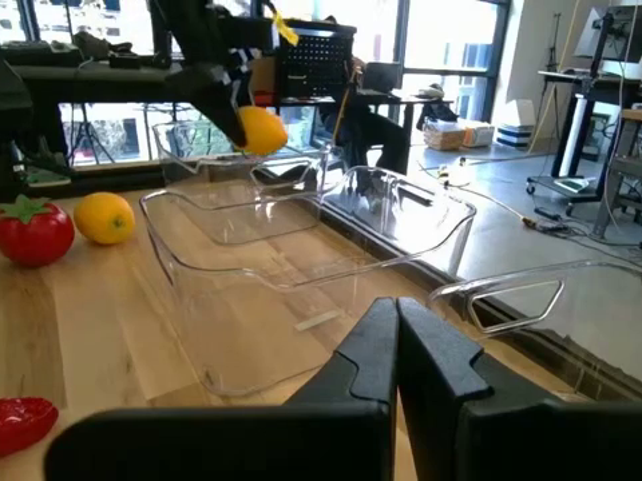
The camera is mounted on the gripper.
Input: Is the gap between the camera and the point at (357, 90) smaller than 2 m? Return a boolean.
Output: False
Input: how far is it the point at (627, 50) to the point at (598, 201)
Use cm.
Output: That's roughly 115.4 cm.
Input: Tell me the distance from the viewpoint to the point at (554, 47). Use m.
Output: 5.278 m from the camera.
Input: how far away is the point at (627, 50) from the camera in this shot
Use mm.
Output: Approximately 3060 mm.
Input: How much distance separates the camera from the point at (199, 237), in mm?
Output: The depth is 555 mm.
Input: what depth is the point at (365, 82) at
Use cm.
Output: Estimated at 304.4 cm.
